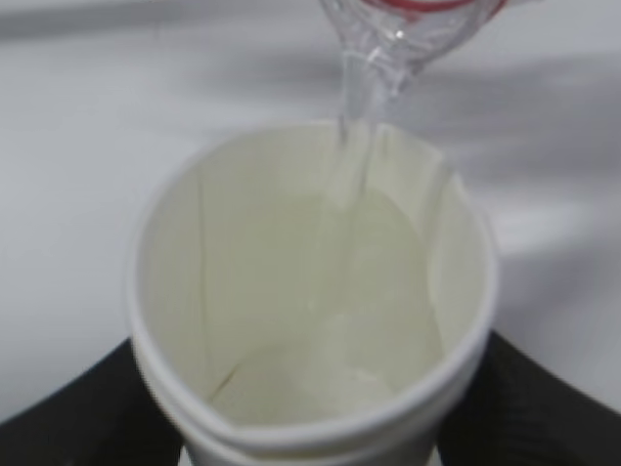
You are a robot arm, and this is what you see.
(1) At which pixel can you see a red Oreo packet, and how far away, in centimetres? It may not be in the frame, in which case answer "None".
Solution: None
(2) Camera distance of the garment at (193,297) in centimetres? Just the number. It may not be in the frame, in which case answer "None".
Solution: None
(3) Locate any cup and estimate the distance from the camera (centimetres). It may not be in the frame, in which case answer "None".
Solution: (312,325), 15.4 centimeters
